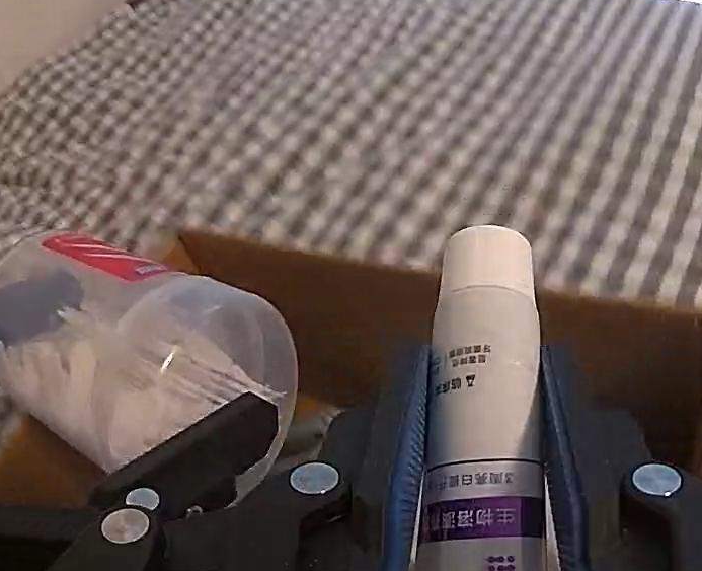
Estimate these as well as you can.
Q: Could you estimate how far the surface at (78, 311) is from the camera, in cm? Roughly is fine.
A: 17 centimeters
Q: Identify whichever of the surface at (201, 155) and the surface at (345, 367) lies farther from the camera.
A: the surface at (201, 155)
Q: Give the depth of the surface at (141, 89) relative to the camera. Give it in cm. Roughly is fine.
A: 56 centimeters
Q: In this picture, how far from the camera is the surface at (176, 23), in cm? Roughly is fine.
A: 64 centimeters
Q: What's the range from the camera to the surface at (187, 220), in cm? Roughly is fine.
A: 40 centimeters
